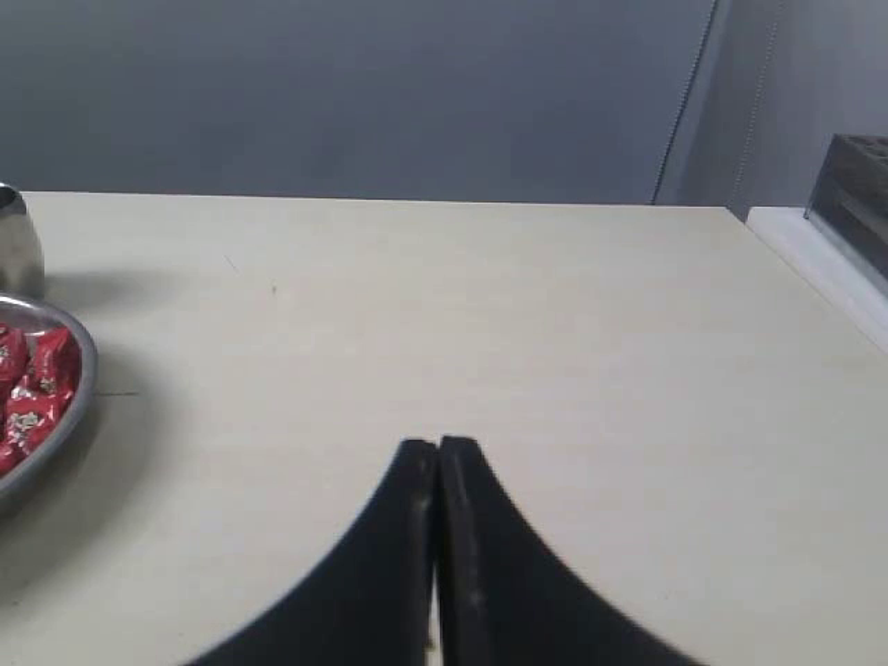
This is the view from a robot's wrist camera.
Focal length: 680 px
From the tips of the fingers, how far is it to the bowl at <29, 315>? about 39.6 centimeters
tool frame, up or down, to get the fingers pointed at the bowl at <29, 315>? down
